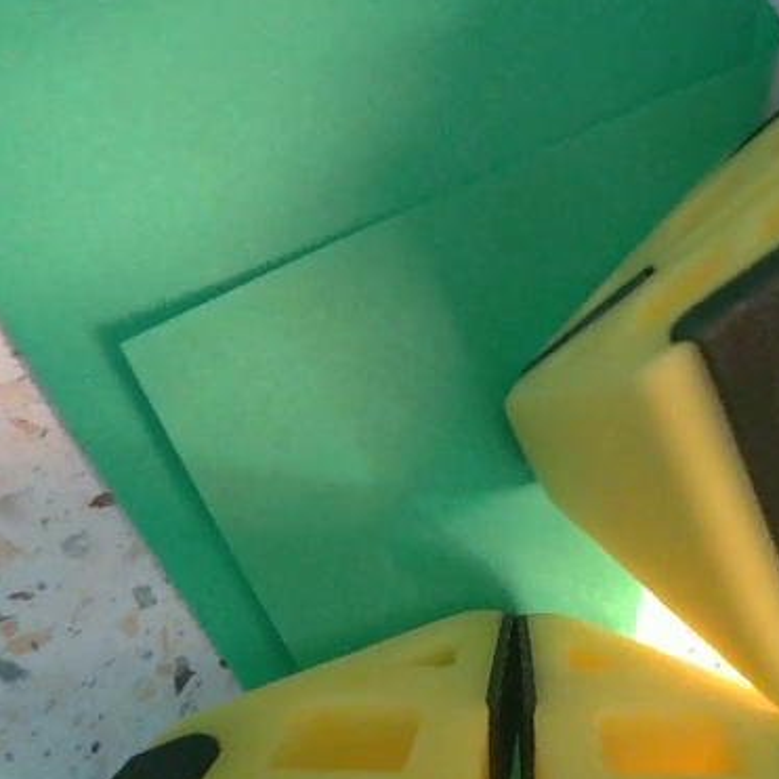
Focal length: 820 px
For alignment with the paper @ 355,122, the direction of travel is left.
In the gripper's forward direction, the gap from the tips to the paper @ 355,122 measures 20 mm.
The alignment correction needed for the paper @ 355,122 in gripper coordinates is 17 mm to the left and 55 mm up.
